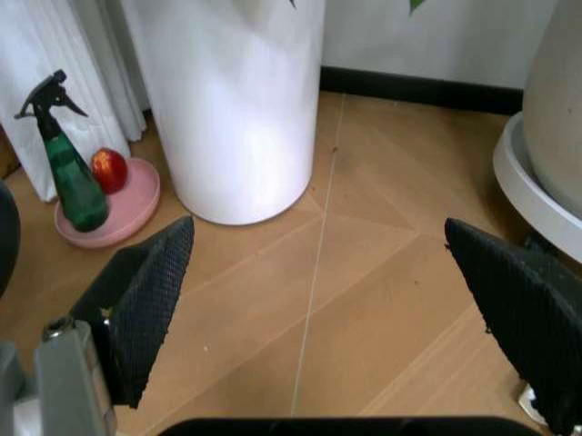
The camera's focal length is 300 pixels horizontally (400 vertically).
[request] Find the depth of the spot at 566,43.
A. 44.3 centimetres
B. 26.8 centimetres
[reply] A.
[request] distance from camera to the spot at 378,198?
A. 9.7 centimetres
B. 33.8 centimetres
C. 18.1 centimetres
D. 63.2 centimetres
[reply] D.
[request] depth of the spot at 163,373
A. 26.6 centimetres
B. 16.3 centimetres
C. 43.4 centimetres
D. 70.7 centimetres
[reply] C.
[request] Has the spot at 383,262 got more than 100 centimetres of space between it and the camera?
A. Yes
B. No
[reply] B.
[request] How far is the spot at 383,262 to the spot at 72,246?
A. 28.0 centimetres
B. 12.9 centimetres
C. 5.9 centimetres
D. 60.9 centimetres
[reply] D.
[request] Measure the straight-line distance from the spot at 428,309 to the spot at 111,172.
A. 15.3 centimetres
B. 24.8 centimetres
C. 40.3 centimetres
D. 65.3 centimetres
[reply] D.
